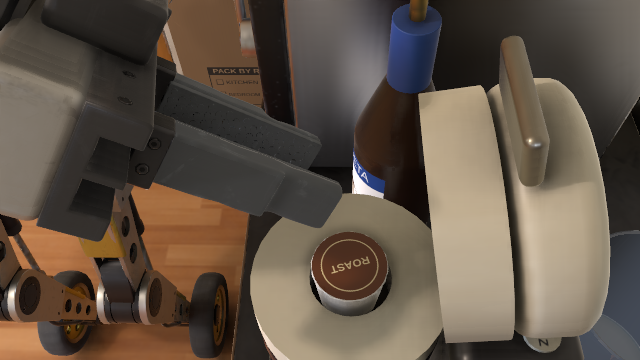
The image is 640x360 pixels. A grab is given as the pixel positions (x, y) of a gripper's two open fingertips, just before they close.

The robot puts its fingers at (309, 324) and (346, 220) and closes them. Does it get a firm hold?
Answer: Yes

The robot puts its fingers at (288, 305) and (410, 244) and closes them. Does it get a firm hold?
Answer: No

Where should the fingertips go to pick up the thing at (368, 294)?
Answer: [[331, 216], [374, 339]]

